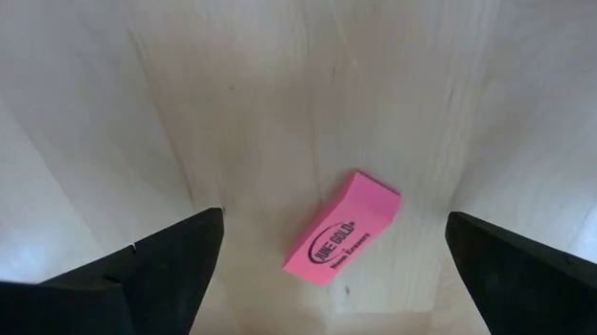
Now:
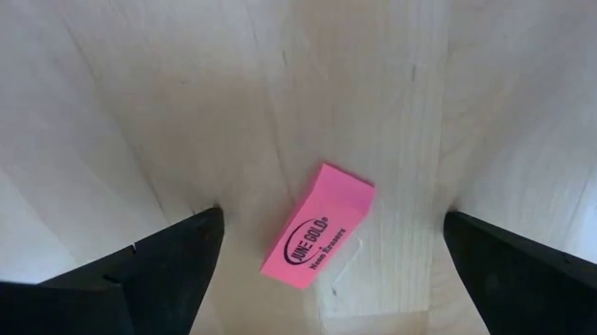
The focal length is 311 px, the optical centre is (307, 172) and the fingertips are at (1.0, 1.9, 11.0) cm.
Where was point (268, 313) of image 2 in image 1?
[283, 307]
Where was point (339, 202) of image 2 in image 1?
[367, 208]
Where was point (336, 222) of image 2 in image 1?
[362, 227]
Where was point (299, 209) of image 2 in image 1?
[329, 213]
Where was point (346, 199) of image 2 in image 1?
[374, 206]
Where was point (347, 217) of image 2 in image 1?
[373, 223]
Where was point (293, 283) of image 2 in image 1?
[312, 281]
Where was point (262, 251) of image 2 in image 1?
[286, 249]
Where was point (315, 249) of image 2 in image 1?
[339, 250]
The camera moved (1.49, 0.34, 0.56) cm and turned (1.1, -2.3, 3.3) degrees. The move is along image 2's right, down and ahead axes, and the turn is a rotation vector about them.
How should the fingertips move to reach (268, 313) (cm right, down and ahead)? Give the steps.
In image 1: (283, 307)
Lens distortion: small
Corrected for the turn = (283, 307) rotated by (-1.1, 2.3, -3.3) degrees = (303, 315)
Disparity in x = 303 − 268 = 35 px
Pixels from centre = 303 − 307 = -4 px
Depth = (focal length × move right − pixels from centre × move ahead) ÷ disparity = (311 × 1.49 − (-4) × 0.56) ÷ 35 = (463.39 − (-2.24)) ÷ 35 = 465.63 ÷ 35 = 13.3 cm
Right of the camera = (x − centre x) × depth ÷ focal length = (268 − 307) × 13.3 ÷ 311 = -1.7 cm
Down from the camera = (y − centre y) × depth ÷ focal length = (313 − 172) × 13.3 ÷ 311 = 6.0 cm
From the fingertips = (right, down, depth) − fingertips = (-1.7, 6.0, 13.3) − (1.0, 1.9, 11.0) = (-2.7, 4.1, 2.3) cm
Between the fingers? no
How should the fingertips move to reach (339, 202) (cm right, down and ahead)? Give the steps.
In image 1: (367, 208)
Lens distortion: small
Corrected for the turn = (367, 208) rotated by (-1.1, 2.3, -3.3) degrees = (382, 210)
Disparity in x = 382 − 339 = 43 px
Pixels from centre = 382 − 307 = 75 px
Depth = (focal length × move right − pixels from centre × move ahead) ÷ disparity = (311 × 1.49 − 75 × 0.56) ÷ 43 = (463.39 − 42) ÷ 43 = 421.39 ÷ 43 = 9.8 cm
Right of the camera = (x − centre x) × depth ÷ focal length = (339 − 307) × 9.8 ÷ 311 = 1.0 cm
Down from the camera = (y − centre y) × depth ÷ focal length = (202 − 172) × 9.8 ÷ 311 = 0.9 cm
From the fingertips = (right, down, depth) − fingertips = (1.0, 0.9, 9.8) − (1.0, 1.9, 11.0) = (0.0, -1.0, -1.2) cm
Between the fingers? maybe
